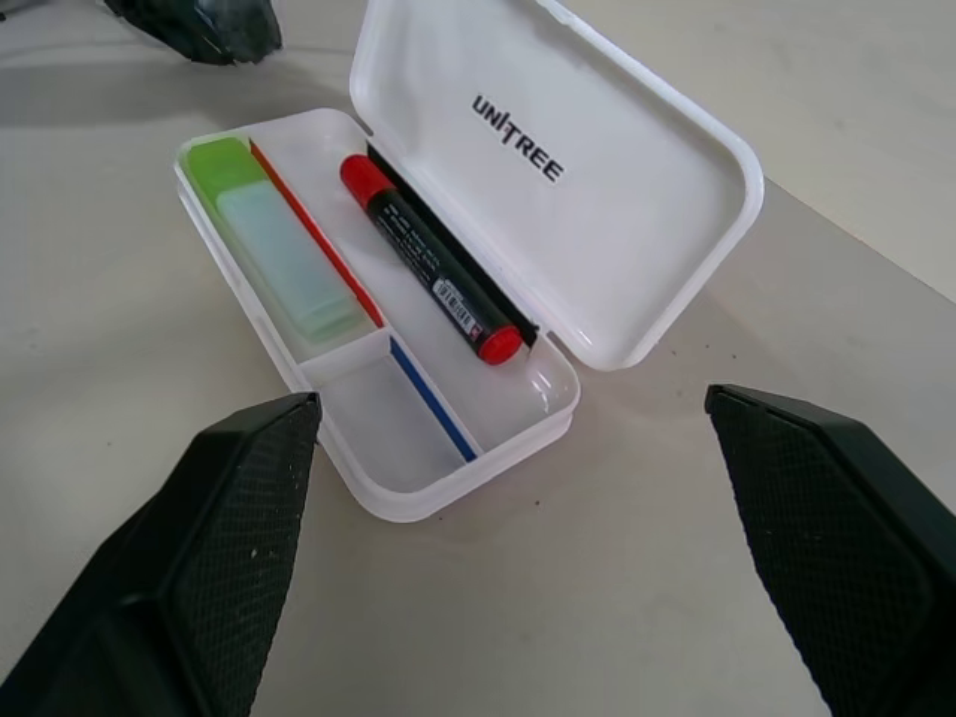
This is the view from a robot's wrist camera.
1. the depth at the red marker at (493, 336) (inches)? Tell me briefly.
Looking through the camera, the red marker at (493, 336) is about 8.7 in away.
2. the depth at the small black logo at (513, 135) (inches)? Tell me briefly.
Looking through the camera, the small black logo at (513, 135) is about 9.3 in away.
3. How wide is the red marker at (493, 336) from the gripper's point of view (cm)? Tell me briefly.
The estimated width of the red marker at (493, 336) is 1.6 cm.
